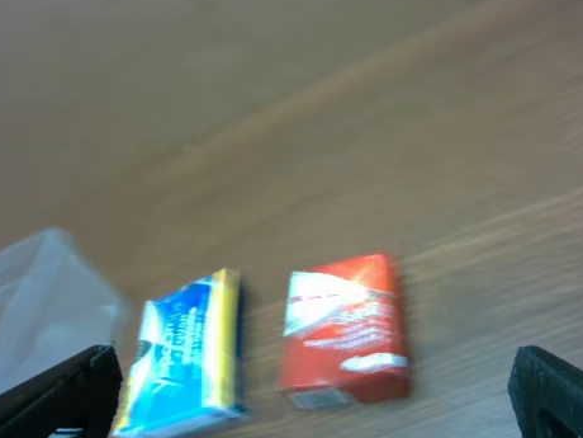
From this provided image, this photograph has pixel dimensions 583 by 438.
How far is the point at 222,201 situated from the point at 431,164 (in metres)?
0.242

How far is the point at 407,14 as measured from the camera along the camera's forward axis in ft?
1.809

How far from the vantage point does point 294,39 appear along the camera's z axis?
57.2 cm

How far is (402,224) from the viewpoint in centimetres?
32.8

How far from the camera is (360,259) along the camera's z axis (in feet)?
0.920

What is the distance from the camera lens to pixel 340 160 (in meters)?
0.432

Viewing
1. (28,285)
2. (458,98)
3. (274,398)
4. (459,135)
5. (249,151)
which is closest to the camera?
(274,398)

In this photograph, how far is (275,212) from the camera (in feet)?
1.379

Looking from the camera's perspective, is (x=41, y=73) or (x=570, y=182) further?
(x=41, y=73)

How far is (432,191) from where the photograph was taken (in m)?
0.338

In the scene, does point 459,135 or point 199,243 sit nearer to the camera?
point 459,135

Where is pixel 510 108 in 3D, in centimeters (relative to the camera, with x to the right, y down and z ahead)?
(19.9, -10.0, 36.3)

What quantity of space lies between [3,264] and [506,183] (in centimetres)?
45.0

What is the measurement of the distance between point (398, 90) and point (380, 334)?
33.6cm

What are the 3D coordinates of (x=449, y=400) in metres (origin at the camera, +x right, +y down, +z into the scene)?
(0.087, 0.100, 0.221)

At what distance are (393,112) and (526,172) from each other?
17.8cm

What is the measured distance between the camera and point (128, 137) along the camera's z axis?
66.0 centimetres

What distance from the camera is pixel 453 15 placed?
1.791 ft

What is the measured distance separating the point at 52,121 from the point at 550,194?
0.669 meters

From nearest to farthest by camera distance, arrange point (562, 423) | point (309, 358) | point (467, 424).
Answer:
point (562, 423), point (467, 424), point (309, 358)

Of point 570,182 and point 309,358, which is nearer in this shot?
point 309,358

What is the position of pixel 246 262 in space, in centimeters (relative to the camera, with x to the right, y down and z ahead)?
(-4.2, 4.0, 38.8)

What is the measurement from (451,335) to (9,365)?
0.999 feet
